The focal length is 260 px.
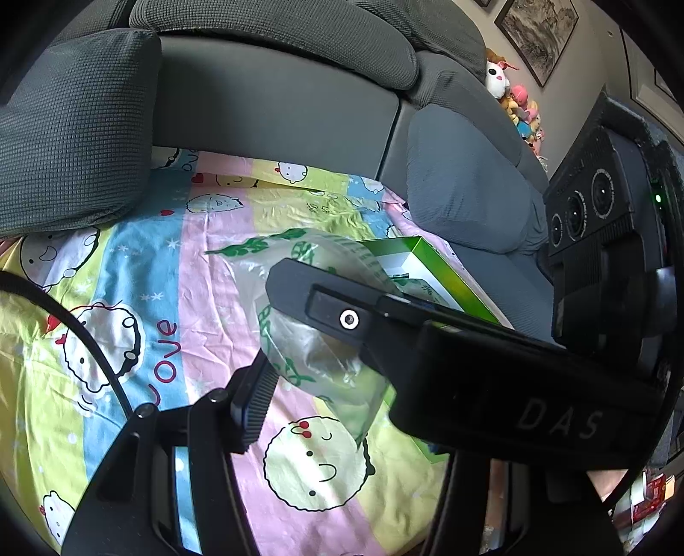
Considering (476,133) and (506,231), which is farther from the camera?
(506,231)

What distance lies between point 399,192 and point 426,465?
2.336 feet

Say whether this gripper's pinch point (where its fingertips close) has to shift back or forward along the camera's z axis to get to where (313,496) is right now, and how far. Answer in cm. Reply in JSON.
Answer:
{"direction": "forward", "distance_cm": 3.5}

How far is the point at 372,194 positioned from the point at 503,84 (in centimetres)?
78.0

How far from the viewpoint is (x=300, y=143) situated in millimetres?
545

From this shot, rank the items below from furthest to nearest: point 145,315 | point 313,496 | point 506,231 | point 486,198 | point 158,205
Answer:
point 506,231 > point 486,198 > point 158,205 > point 145,315 > point 313,496

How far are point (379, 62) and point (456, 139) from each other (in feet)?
0.889

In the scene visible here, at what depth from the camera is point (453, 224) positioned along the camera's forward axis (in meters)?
0.630

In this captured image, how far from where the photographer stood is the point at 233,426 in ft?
0.214

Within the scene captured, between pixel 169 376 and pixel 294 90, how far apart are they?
57.6 centimetres

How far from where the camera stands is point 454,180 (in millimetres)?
570

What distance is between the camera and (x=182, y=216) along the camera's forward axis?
35.1 cm

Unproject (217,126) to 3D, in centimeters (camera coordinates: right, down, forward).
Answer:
(-26.0, -31.7, 43.3)

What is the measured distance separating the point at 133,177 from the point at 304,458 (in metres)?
0.435

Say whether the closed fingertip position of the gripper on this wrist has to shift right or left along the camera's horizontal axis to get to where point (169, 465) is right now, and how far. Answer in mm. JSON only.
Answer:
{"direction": "left", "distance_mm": 52}

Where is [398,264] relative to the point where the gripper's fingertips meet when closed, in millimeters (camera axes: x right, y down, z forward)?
(96, -61, 315)

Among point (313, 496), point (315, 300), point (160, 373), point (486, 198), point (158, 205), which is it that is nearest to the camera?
point (315, 300)

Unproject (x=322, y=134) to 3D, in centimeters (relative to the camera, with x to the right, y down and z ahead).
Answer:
(-4.7, -34.6, 55.7)

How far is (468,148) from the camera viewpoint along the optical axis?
22.00 inches

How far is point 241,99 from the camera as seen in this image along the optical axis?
1.390 feet

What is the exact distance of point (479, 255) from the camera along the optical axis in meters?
0.762

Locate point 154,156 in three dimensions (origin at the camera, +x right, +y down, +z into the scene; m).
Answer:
(-0.378, -0.245, 0.382)

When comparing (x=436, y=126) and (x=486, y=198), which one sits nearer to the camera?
(x=436, y=126)

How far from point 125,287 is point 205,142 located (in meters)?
0.365

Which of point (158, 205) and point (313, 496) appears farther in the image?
point (158, 205)

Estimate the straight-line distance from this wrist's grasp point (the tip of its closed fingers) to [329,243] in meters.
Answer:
0.059

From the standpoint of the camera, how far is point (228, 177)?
0.506 metres
